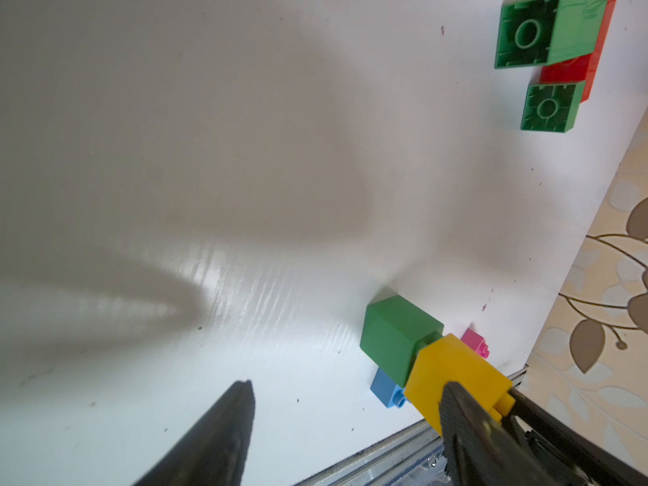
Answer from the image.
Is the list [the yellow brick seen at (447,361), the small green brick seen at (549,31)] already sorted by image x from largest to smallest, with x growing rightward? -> no
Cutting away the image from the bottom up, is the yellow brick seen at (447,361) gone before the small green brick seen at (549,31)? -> yes
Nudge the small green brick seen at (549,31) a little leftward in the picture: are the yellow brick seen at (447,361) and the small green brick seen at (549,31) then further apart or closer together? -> closer together
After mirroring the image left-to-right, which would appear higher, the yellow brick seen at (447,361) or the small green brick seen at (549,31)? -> the small green brick
